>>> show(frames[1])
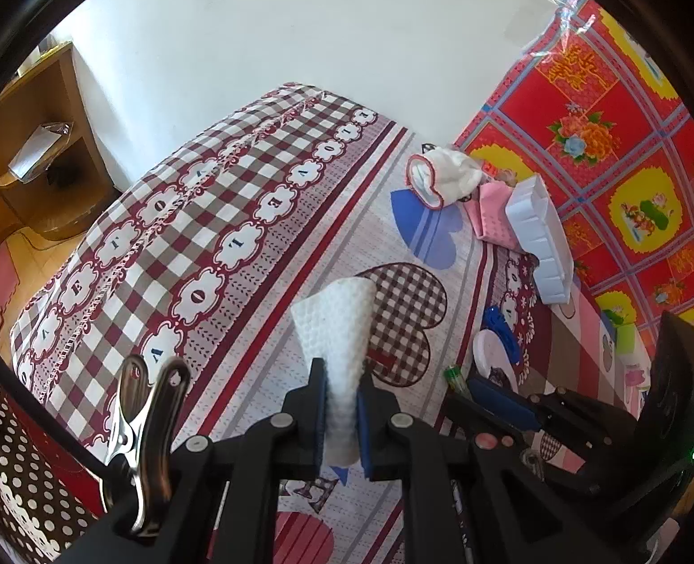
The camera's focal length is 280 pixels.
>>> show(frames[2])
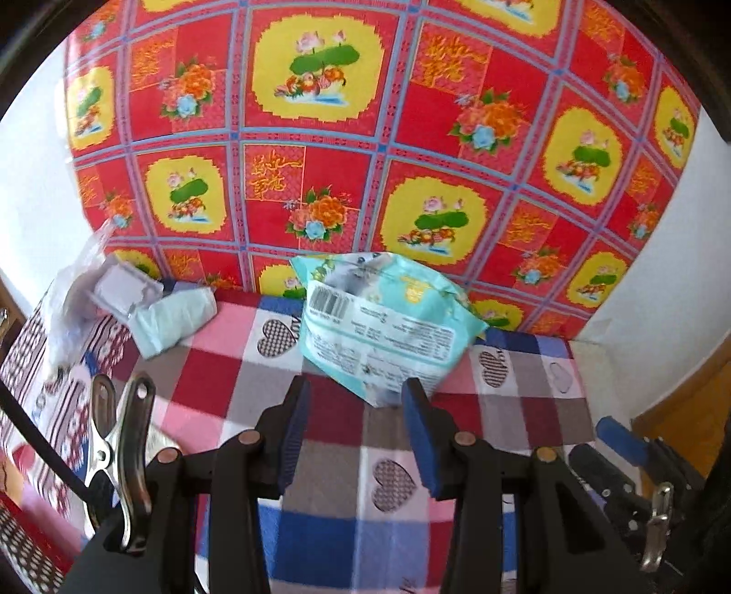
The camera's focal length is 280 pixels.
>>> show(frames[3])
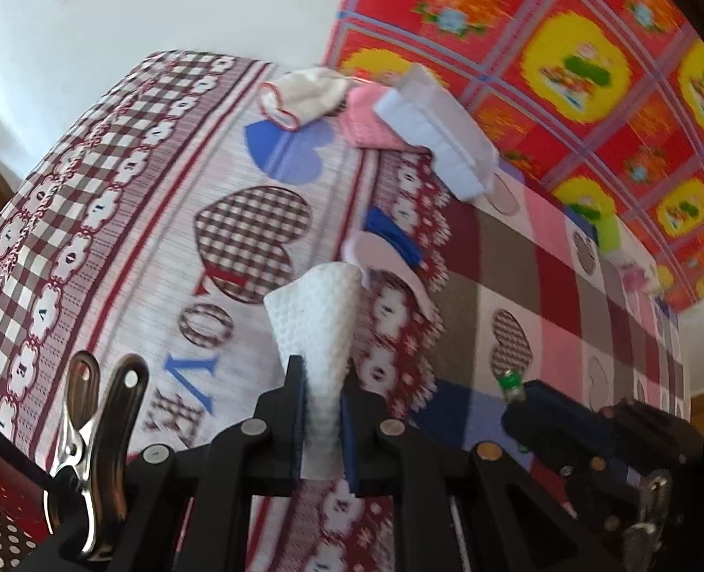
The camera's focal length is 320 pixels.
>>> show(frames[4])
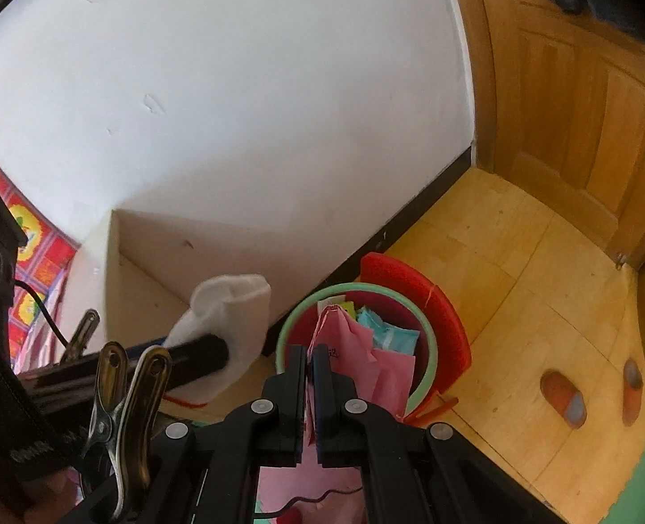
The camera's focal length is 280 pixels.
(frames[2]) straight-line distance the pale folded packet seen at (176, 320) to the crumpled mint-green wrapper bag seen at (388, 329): 262 mm
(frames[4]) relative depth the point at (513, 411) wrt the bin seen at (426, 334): 228 mm
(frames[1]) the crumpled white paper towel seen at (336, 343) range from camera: 109 mm
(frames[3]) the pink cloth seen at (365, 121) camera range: 228 mm
